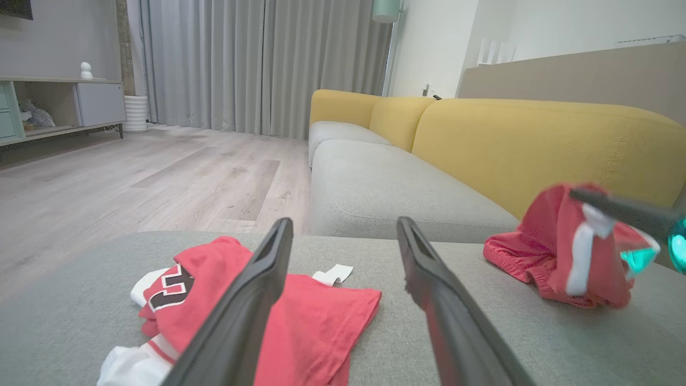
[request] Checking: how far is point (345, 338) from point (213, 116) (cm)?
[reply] 369.5
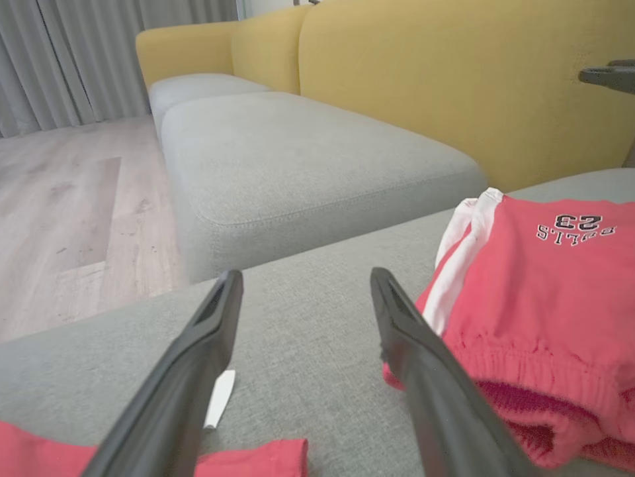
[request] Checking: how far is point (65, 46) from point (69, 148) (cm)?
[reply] 109.0
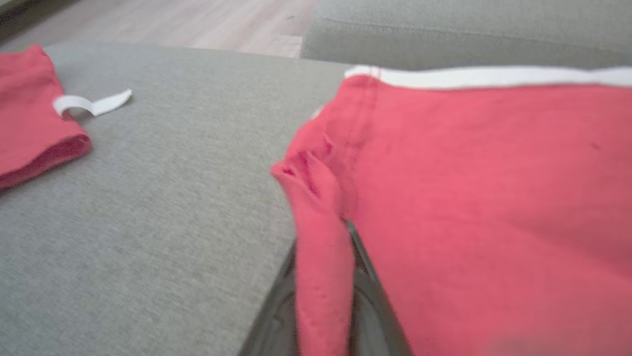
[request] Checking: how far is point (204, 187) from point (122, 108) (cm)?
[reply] 13.5
